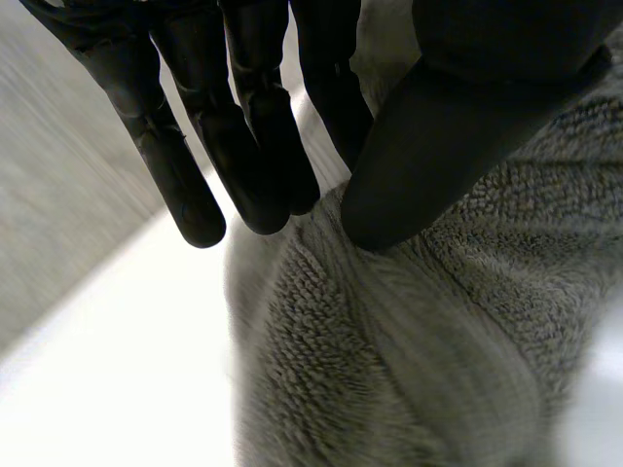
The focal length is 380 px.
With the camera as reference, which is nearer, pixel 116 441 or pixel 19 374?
pixel 116 441

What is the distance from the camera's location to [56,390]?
0.413 metres

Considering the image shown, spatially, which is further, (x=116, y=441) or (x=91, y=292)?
(x=91, y=292)

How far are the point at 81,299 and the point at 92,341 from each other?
0.380 ft

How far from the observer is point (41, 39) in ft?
1.769

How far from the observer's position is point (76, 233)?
1.885ft

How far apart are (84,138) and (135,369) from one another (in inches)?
14.90

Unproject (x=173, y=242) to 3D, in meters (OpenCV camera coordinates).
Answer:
(-0.201, 0.009, 0.554)

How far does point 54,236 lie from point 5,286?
0.291ft

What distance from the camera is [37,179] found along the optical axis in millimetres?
543

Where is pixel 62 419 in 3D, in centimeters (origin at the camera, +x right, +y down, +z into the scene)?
(-24.8, 18.2, 37.6)

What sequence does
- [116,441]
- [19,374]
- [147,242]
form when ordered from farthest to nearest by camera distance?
1. [147,242]
2. [19,374]
3. [116,441]

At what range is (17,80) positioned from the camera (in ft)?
1.721

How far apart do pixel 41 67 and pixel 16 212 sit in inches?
8.27

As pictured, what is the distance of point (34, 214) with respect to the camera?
0.541 m

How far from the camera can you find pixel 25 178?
1.751ft

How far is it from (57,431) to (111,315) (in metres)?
0.146

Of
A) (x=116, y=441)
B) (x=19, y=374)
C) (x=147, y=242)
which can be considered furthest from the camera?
(x=147, y=242)

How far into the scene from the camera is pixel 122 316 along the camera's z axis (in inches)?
18.55

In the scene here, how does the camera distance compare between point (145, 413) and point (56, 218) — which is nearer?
point (145, 413)

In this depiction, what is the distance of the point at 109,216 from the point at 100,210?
0.015 m

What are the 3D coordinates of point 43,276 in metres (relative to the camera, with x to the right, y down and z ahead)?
(-0.391, 0.058, 0.550)

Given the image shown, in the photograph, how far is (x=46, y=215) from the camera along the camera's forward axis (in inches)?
21.67
